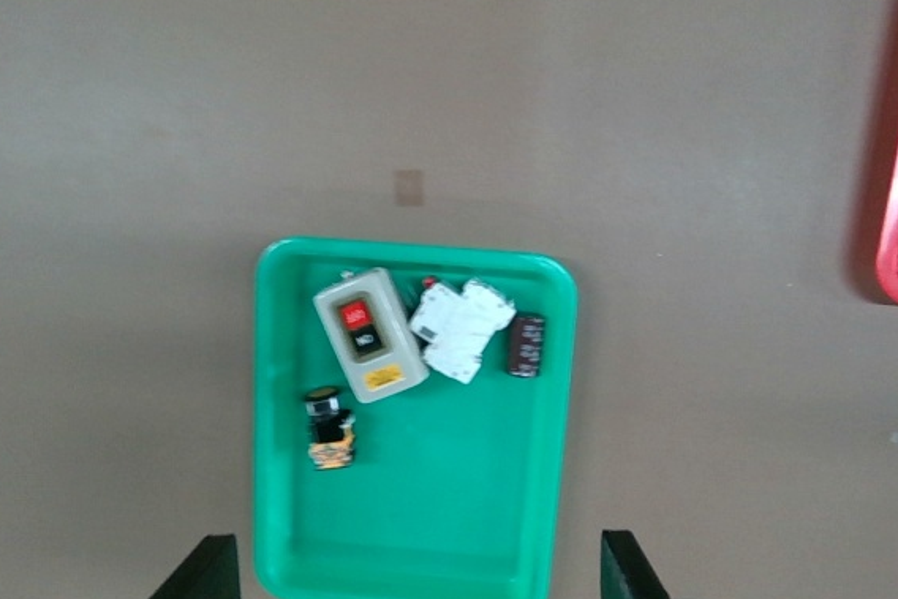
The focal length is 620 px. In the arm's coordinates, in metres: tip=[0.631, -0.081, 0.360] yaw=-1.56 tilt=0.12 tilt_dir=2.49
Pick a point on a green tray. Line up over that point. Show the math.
Green tray: pixel (437, 527)
Going straight down, the gripper lands at: (480, 313)
Error right in the picture ≈ -0.044 m
Error up in the picture ≈ -0.206 m
Picture right, in the arm's axes = (cos(yaw), sin(yaw)) = (cos(-1.56), sin(-1.56)) = (0.011, -1.000)
Picture up, in the arm's axes = (-sin(yaw), cos(yaw)) = (1.000, 0.011)
Move = error right · picture right + error up · picture up = -0.044 · (0.011, -1.000) + (-0.206) · (1.000, 0.011) = (-0.206, 0.042) m
Target = tip + move = (0.631, -0.081) + (-0.206, 0.042) = (0.425, -0.039) m
Distance to move = √((-0.206)² + 0.042²) = 0.210 m
Lined up before the move (within 0.02 m)? 0.210 ≥ 0.02, so no
